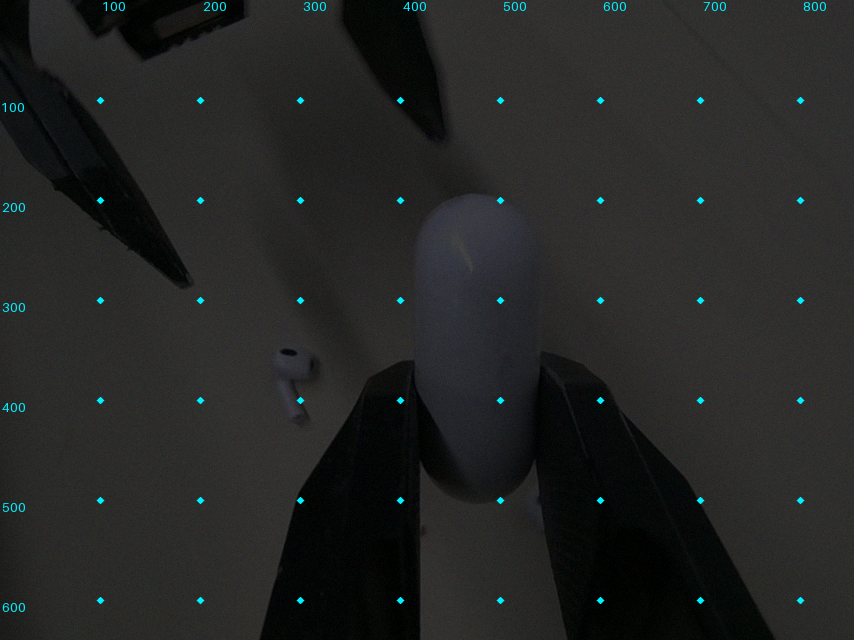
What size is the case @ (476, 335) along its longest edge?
4.9 cm or so.
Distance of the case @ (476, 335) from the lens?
The depth is 7.7 cm.
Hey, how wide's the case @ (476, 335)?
Roughly 2.0 cm.
